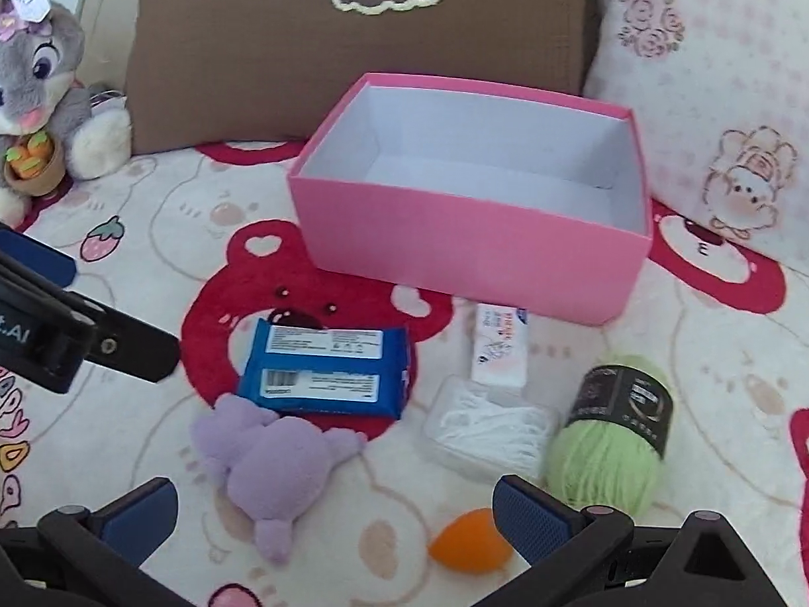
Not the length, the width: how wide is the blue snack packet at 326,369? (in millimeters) 70 mm
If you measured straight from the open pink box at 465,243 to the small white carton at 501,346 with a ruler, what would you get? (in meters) 0.08 m
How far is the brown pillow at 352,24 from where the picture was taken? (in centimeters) 44 cm
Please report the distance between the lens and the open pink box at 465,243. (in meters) 0.36 m
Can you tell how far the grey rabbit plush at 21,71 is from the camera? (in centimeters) 43 cm
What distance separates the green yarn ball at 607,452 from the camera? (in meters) 0.25 m
